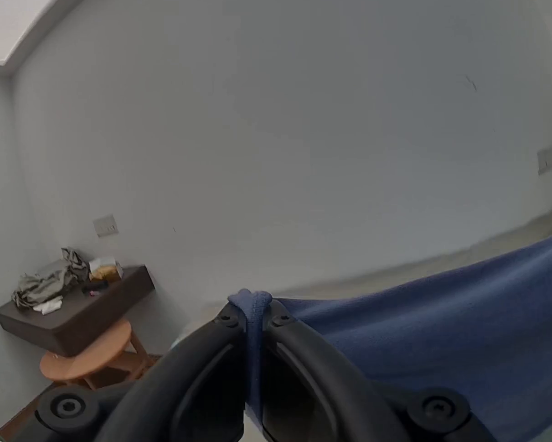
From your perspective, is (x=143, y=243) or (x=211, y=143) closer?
(x=211, y=143)

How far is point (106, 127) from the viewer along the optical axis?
101.5 cm

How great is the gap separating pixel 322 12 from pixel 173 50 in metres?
0.629

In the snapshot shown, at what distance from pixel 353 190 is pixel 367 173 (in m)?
0.084

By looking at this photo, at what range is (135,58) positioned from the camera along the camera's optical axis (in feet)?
2.934

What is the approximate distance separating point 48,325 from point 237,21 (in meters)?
1.398

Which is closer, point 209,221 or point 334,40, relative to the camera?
point 334,40

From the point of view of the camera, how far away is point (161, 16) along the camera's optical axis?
821mm

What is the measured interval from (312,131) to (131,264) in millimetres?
1102

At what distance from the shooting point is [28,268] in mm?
1190

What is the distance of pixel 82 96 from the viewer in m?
0.989

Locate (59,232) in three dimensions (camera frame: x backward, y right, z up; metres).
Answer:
(-1.285, -1.386, -0.116)

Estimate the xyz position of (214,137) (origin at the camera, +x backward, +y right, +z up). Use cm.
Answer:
(-95.0, -23.9, 32.1)

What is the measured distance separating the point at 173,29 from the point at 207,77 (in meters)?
0.302

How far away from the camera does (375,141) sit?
0.859 m

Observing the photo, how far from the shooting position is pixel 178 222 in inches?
42.77

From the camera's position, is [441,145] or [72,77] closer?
[441,145]

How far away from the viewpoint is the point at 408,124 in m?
0.821

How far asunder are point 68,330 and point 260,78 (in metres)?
1.193

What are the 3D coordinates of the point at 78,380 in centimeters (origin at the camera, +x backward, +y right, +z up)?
(-58.8, -62.9, -55.8)

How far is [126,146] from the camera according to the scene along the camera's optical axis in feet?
3.362
